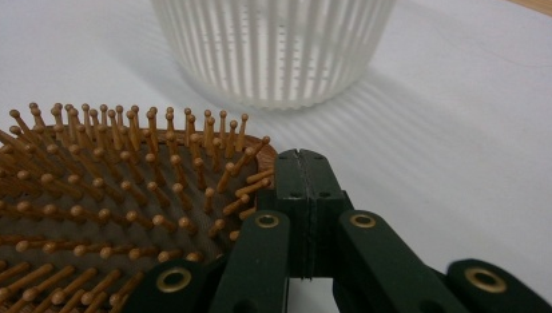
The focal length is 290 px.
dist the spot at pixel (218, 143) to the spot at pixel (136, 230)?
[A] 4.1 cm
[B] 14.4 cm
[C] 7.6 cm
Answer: A
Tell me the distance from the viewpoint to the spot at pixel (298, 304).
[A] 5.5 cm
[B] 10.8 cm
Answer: B
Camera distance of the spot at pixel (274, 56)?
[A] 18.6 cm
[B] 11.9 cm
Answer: B
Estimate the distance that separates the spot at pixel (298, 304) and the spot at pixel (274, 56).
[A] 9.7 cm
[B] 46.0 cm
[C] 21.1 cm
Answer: A
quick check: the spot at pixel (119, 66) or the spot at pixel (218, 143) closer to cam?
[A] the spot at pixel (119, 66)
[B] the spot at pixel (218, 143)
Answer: B
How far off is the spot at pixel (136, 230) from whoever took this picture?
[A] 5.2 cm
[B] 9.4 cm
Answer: B
